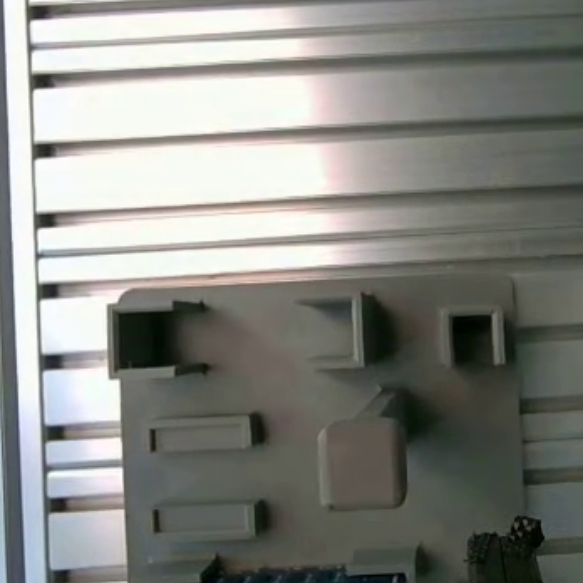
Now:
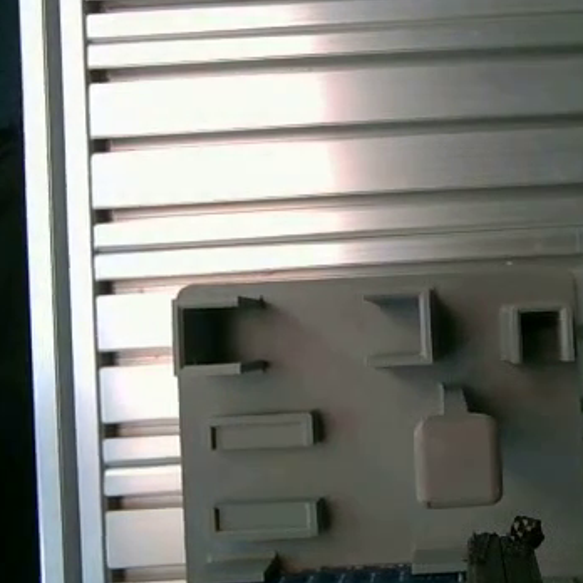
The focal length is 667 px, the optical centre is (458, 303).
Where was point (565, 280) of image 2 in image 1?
[503, 284]
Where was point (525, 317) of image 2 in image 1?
[457, 321]
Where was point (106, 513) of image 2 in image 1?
[49, 515]
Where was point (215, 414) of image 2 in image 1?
[155, 417]
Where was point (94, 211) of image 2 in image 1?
[38, 216]
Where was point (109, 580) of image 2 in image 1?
[52, 582]
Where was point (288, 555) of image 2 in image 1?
[228, 556]
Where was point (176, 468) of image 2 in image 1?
[118, 470]
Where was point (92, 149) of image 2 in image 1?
[37, 154]
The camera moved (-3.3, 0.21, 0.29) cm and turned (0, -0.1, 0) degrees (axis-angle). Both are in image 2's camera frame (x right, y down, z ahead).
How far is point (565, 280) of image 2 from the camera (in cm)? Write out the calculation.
Match in image 1: (503, 284)
Lens distortion: small
Corrected for the turn = (503, 284) rotated by (0, 0.1, 0) degrees = (504, 284)
Disparity in x = 504 - 565 = -61 px
Pixels from centre = 504 - 458 = 46 px
Depth = (focal length · move right - pixels from centre · move ahead) / disparity = (667 · (-3.3) - 46 · 0.29) / (-61) = (-2201.1 - 13.34) / (-61) = -2214.44 / (-61) = 36.3 cm
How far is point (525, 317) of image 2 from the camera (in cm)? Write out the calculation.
Match in image 1: (457, 321)
Lens distortion: small
Corrected for the turn = (457, 321) rotated by (0, 0.1, 0) degrees = (458, 321)
Disparity in x = 458 - 525 = -67 px
Pixels from centre = 458 - 458 = 0 px
Depth = (focal length · move right - pixels from centre · move ahead) / disparity = (667 · (-3.3) - 0 · 0.29) / (-67) = (-2201.1 - 0) / (-67) = -2201.1 / (-67) = 32.9 cm
